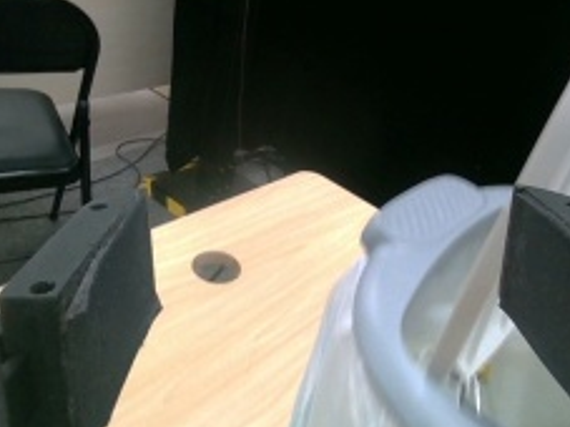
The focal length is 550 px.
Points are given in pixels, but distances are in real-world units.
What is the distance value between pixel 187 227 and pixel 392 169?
40.09 inches

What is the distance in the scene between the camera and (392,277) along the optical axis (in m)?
0.179

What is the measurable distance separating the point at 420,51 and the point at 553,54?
31.6cm

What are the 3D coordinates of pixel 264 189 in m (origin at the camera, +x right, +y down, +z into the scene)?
(-0.026, -0.031, 0.695)

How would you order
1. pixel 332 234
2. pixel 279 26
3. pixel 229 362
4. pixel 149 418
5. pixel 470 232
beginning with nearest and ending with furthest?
pixel 470 232
pixel 149 418
pixel 229 362
pixel 332 234
pixel 279 26

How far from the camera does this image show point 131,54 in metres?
1.767

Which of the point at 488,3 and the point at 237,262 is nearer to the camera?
the point at 237,262

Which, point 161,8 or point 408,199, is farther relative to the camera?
point 161,8

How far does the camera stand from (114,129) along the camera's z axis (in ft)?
6.704

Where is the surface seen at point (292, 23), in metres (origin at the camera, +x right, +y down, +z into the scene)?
(0.022, -0.563, 1.594)

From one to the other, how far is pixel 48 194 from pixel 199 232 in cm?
124.3

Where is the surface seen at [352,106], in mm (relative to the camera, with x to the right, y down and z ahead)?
(193, -306, 1550)

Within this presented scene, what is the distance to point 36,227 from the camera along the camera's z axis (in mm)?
1534

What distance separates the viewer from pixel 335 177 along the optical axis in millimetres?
1679

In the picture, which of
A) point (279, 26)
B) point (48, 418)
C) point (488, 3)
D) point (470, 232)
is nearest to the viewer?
point (48, 418)

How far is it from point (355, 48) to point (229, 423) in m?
1.250

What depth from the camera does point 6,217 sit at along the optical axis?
1.545 meters

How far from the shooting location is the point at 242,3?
1.528 meters

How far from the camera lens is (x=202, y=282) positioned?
53.1cm

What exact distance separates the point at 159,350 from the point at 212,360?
4.4cm

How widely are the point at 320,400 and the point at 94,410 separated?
0.113m

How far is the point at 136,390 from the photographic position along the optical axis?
417 millimetres
